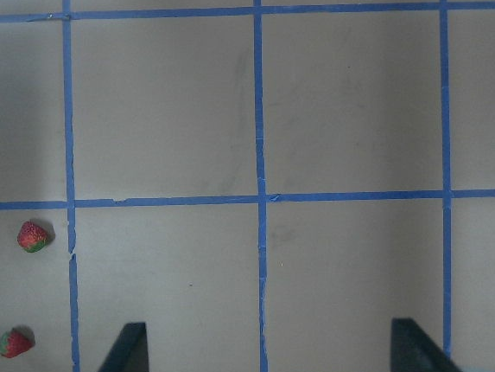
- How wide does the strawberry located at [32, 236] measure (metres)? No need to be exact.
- The width of the strawberry located at [32, 236] is 0.03 metres.
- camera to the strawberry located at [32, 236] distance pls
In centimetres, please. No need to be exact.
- In camera coordinates, the strawberry located at [32, 236] has a depth of 48 centimetres.
